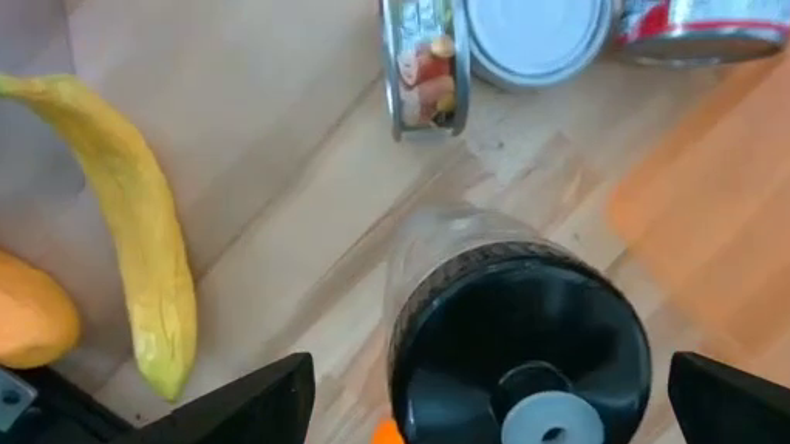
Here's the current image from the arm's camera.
Panning which way, right or left, would bring the yellow banana at 135,232 through the centre of the view before it exits? Answer: Left
Shifting my gaze from the orange fruit at 6,302 to the yellow banana at 135,232 in this shot, do my eyes move left or right? Answer: Right
Nudging the orange fruit at 6,302 so it sits further from the image's vertical centre line means moving it which way, right or left? Answer: Left
